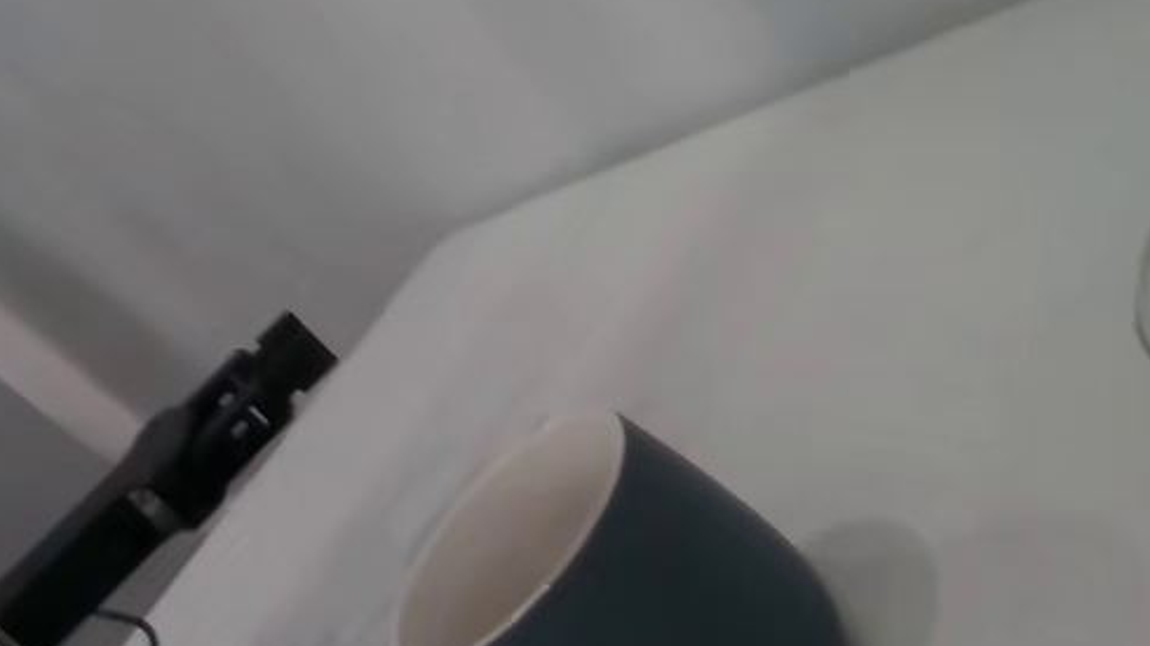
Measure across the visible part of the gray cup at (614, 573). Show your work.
Actual size ≈ 10.3 cm
Endpoints: (411, 573), (813, 573)
Apparent size = 813 - 411 = 402 px
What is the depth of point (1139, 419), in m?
0.347
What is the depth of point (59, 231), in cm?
129.5
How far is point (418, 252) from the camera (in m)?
1.005
